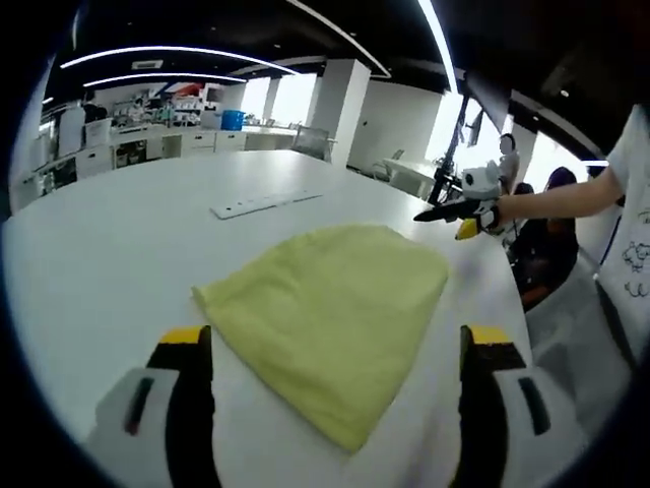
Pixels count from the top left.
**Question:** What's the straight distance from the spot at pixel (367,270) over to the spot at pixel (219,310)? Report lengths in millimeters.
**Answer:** 203

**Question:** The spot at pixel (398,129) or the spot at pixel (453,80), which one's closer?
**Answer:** spot at pixel (453,80)

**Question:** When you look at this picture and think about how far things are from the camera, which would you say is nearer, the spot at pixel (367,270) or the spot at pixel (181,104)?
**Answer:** spot at pixel (367,270)

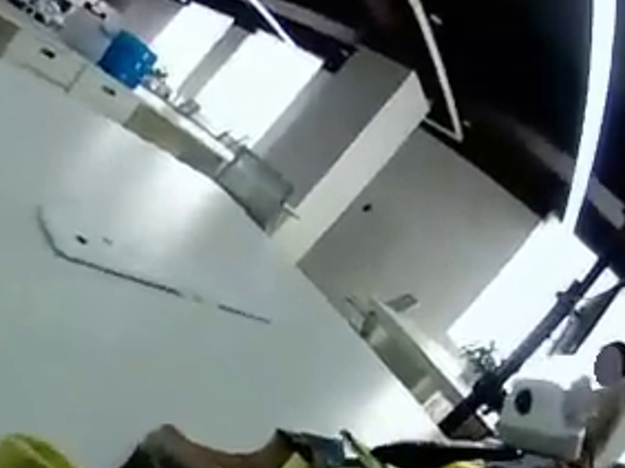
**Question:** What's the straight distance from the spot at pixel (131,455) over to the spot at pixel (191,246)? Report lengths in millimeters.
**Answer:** 371

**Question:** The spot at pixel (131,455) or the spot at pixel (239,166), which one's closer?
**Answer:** spot at pixel (131,455)

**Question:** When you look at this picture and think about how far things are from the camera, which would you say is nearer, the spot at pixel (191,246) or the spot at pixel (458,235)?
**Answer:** spot at pixel (191,246)

